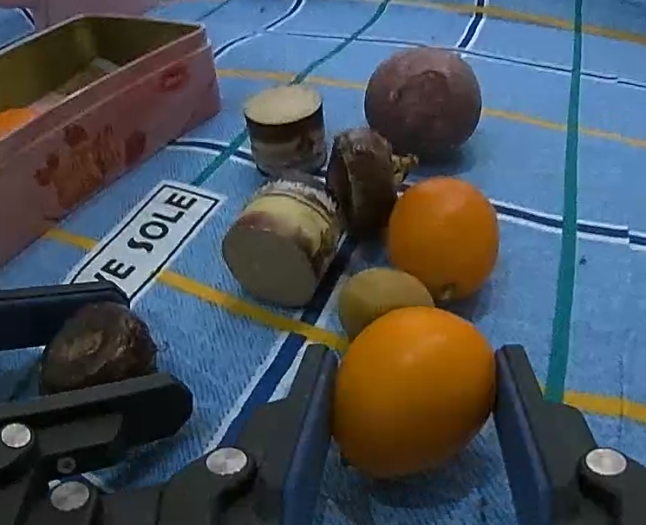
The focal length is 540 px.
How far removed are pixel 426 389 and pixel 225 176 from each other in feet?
0.517

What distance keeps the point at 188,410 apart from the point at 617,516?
103mm

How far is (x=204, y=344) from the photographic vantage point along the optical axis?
0.536ft

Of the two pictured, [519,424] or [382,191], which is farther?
[382,191]

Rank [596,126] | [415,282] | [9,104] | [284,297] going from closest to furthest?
1. [415,282]
2. [284,297]
3. [596,126]
4. [9,104]

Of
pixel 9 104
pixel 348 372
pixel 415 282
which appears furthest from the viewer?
pixel 9 104

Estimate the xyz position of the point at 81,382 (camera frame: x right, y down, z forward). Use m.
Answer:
(-0.063, 0.031, 0.125)

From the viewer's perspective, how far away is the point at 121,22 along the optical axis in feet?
0.999

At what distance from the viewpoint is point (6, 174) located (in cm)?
19.3

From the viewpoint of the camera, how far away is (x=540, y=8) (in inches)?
13.72

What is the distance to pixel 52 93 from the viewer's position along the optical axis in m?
0.333

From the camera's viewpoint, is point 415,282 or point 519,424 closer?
point 519,424

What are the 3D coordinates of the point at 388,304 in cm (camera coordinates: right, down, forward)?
(1.7, 1.1, 14.3)

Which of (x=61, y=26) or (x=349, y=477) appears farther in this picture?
(x=61, y=26)

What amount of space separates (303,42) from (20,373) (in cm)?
28.5

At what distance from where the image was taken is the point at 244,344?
162mm

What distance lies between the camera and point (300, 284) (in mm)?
162

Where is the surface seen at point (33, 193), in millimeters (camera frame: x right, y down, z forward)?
(-128, -27, 207)

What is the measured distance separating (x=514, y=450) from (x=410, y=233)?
0.083 metres

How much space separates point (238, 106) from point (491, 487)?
234mm

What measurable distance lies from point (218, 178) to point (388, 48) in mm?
167

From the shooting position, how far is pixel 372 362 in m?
0.110

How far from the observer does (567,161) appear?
0.715 ft
